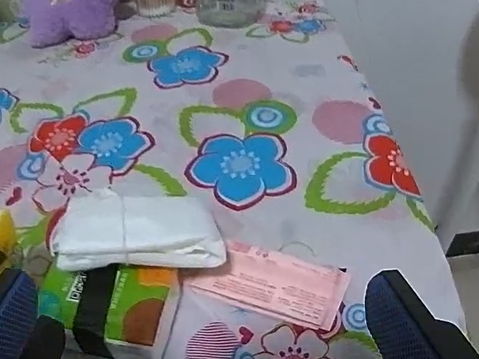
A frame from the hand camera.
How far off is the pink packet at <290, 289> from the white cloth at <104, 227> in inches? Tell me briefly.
About 4.1 inches, straight-line.
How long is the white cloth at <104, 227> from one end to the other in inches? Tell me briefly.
around 3.4 inches
